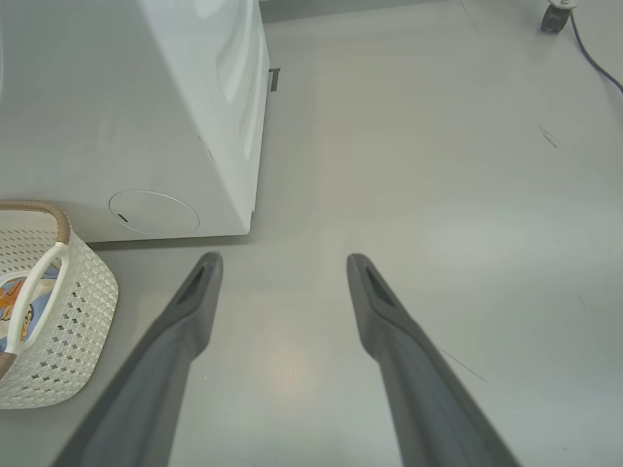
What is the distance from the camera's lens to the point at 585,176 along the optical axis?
504 mm

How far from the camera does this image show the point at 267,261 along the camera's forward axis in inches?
17.72

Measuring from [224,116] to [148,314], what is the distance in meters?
0.279

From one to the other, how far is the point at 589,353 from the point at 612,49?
0.649 metres

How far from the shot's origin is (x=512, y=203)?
482 mm

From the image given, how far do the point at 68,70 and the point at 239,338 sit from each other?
31.8 centimetres

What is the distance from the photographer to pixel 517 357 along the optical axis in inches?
14.12

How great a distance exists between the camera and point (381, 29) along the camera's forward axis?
806mm

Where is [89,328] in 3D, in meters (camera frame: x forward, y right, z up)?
(0.343, -0.268, -0.114)

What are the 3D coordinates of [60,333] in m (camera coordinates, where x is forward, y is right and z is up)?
(0.295, -0.265, -0.104)

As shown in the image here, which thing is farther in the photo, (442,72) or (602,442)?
(442,72)

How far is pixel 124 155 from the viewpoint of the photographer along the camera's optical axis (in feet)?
1.005

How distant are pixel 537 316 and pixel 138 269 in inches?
20.71

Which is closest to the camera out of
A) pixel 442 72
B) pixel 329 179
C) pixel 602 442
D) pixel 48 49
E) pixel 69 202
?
pixel 48 49

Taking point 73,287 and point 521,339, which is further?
point 521,339

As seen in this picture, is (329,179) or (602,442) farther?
(329,179)

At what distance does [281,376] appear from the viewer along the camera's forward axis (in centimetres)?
35.6

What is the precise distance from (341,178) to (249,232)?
174mm

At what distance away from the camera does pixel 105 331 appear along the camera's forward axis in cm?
38.0

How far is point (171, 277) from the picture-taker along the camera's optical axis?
441mm

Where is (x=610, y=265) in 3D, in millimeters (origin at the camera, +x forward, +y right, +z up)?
(418, 362, -40)

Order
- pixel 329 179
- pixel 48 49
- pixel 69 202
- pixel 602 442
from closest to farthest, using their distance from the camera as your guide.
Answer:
pixel 48 49
pixel 602 442
pixel 69 202
pixel 329 179

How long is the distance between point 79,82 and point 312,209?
0.331 meters
